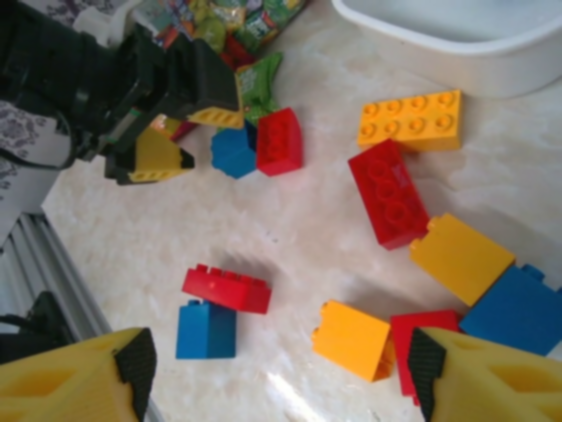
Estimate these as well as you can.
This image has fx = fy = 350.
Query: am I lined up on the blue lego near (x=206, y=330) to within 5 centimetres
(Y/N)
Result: N.
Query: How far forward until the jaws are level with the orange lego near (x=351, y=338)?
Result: Approx. 7.2 centimetres.
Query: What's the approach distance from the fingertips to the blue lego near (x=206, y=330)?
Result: Approx. 11.7 centimetres.
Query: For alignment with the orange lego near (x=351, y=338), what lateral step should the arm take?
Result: Right: 3.8 centimetres.
